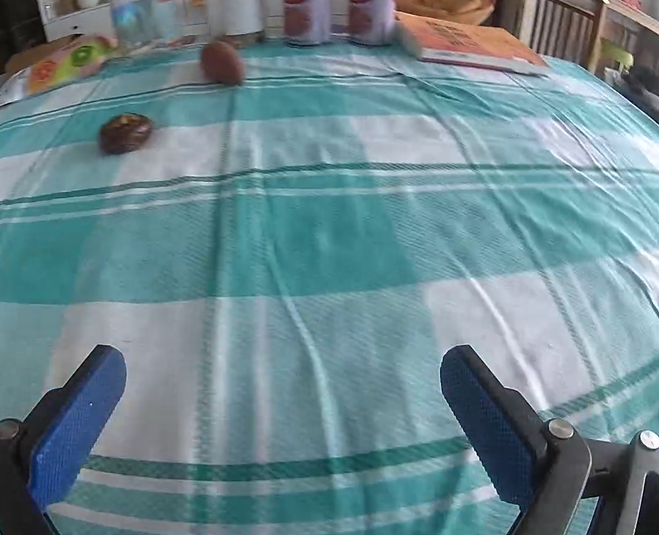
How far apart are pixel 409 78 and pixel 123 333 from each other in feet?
1.18

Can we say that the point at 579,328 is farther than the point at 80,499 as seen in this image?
Yes

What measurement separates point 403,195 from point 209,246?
0.12 m

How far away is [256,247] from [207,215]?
0.129 ft

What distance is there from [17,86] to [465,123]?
0.55 metres

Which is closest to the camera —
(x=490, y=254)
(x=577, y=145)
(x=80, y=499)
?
(x=80, y=499)

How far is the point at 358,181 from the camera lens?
0.23 metres

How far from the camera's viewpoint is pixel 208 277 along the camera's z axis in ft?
0.57

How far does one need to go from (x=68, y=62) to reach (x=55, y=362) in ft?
1.43

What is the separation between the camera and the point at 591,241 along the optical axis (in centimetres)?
20.5

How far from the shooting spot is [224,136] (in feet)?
0.86

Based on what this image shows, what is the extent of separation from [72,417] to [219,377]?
0.239 feet

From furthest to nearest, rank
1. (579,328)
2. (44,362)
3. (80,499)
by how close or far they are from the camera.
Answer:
1. (579,328)
2. (44,362)
3. (80,499)

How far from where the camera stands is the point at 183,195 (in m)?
0.21

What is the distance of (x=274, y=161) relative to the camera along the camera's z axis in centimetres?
23.9

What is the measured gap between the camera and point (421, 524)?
0.11m

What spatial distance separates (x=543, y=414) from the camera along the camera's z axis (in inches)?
5.22

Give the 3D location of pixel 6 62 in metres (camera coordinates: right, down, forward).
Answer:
(-2.612, -1.667, 1.863)

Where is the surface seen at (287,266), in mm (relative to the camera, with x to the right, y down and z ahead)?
(-20, 0, 180)

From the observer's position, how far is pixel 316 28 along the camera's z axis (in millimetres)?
404

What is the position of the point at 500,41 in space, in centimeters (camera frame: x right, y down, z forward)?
(26.0, -31.6, 43.1)

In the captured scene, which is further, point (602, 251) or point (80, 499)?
point (602, 251)

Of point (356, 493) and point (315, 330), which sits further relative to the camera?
point (315, 330)
